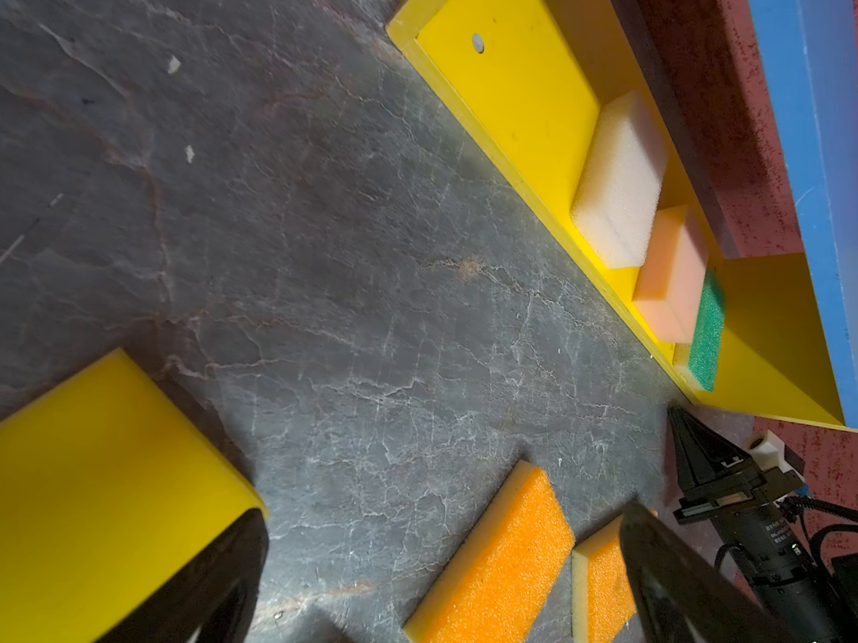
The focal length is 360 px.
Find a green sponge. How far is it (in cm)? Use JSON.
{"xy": [696, 358], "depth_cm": 38.3}
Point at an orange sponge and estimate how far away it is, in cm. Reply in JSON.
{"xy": [485, 599], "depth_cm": 20.2}
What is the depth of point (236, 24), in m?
0.144
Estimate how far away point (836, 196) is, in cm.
18.8
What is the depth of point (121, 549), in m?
0.103
